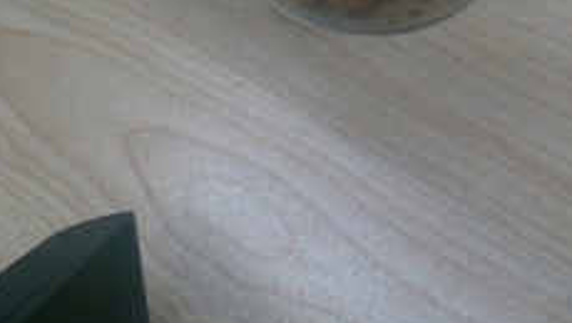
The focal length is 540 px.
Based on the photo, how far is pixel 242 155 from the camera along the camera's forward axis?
0.093 meters

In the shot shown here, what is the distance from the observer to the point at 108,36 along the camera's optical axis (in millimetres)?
111

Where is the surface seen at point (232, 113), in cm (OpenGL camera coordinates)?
(-0.9, 0.8, -9.8)

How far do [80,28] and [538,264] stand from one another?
0.095 metres

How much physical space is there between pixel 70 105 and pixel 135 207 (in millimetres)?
26

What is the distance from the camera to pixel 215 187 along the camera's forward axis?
0.090m

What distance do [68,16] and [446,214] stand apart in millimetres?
84

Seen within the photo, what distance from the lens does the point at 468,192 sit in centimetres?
8.4

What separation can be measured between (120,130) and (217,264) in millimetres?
32

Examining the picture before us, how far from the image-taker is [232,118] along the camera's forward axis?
0.097 meters

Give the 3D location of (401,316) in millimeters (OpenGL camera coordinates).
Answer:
(17, -22, -75)

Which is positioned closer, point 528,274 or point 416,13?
point 528,274

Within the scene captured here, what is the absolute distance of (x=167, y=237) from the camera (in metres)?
0.086

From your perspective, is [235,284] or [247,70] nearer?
[235,284]

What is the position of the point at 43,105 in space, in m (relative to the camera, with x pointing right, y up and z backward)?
(-0.043, 0.010, -0.104)

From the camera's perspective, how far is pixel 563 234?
7.8 centimetres

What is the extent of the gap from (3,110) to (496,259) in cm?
8.9

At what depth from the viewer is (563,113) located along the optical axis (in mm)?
89

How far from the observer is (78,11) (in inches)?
4.56

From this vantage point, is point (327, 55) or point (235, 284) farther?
point (327, 55)

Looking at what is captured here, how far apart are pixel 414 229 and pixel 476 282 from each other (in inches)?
0.48
